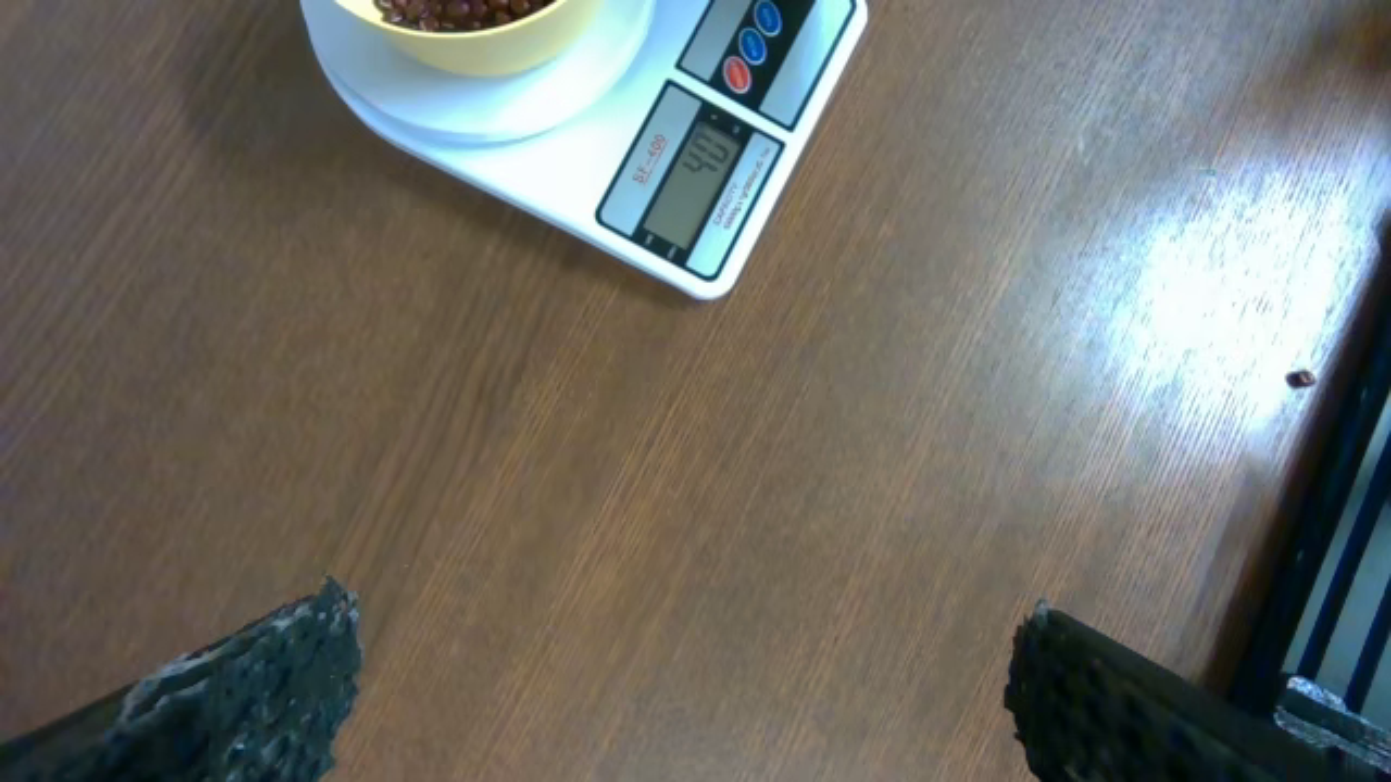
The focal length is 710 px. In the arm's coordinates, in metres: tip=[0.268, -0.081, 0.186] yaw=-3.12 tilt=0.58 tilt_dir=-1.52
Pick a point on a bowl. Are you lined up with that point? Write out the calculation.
Bowl: pixel (505, 51)
Going straight down, the gripper lands at: (700, 531)
Gap right in the image ≈ -0.069 m
Gap up in the image ≈ 0.168 m
Image right, in the arm's axes = (cos(yaw), sin(yaw)) = (cos(-3.12), sin(-3.12)) = (-1.000, -0.022)
Image up, in the arm's axes = (-sin(yaw), cos(yaw)) = (0.022, -1.000)
Move = gap right × image right + gap up × image up = -0.069 × (-1.000, -0.022) + 0.168 × (0.022, -1.000) = (0.073, -0.166) m
New position = tip + move = (0.268, -0.081) + (0.073, -0.166) = (0.341, -0.247) m
Length of the move = √(0.073² + (-0.166)²) = 0.181 m
Lined up (within 0.02 m)? 0.181 ≥ 0.02, so no
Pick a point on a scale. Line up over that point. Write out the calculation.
Scale: pixel (640, 140)
Going straight down, the gripper lands at: (700, 531)
Gap right in the image ≈ -0.027 m
Gap up in the image ≈ 0.159 m
Image right, in the arm's axes = (cos(yaw), sin(yaw)) = (cos(-3.12), sin(-3.12)) = (-1.000, -0.022)
Image up, in the arm's axes = (-sin(yaw), cos(yaw)) = (0.022, -1.000)
Move = gap right × image right + gap up × image up = -0.027 × (-1.000, -0.022) + 0.159 × (0.022, -1.000) = (0.030, -0.158) m
New position = tip + move = (0.268, -0.081) + (0.030, -0.158) = (0.298, -0.239) m
Length of the move = √(0.030² + (-0.158)²) = 0.161 m
Lined up to begin with (within 0.02 m)? 0.161 ≥ 0.02, so no
